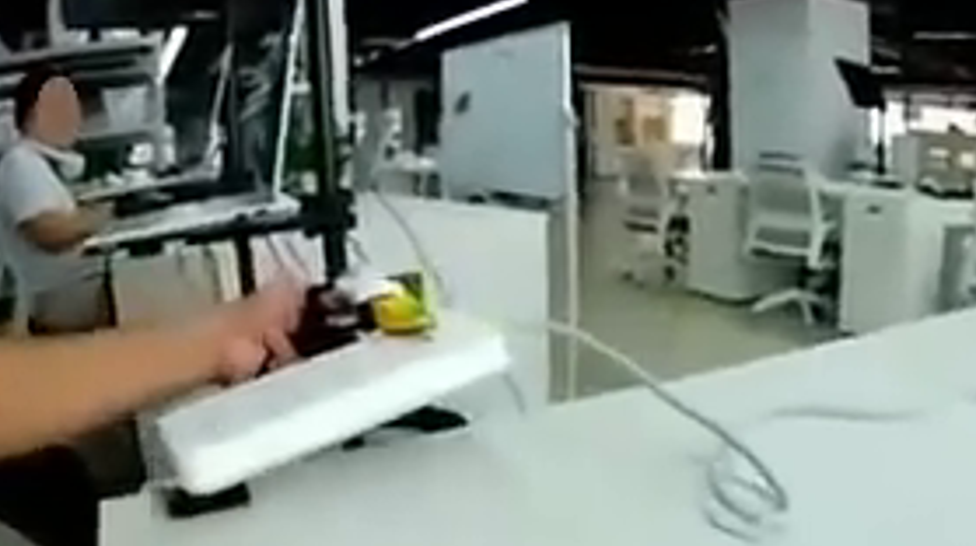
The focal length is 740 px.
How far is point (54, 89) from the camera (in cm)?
187.9
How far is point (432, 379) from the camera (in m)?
0.474
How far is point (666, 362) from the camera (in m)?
3.231
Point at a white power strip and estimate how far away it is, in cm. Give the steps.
Pixel: (320, 404)
Opposite edges: (166, 460), (500, 336)
Span in the image = √((500 − 166)² + (460 − 336)²) = 356 px
Actual span ≈ 23.1 cm
Distance = focal length × actual span ÷ span in the image = 740 × 23.1 ÷ 356 = 48.0 cm
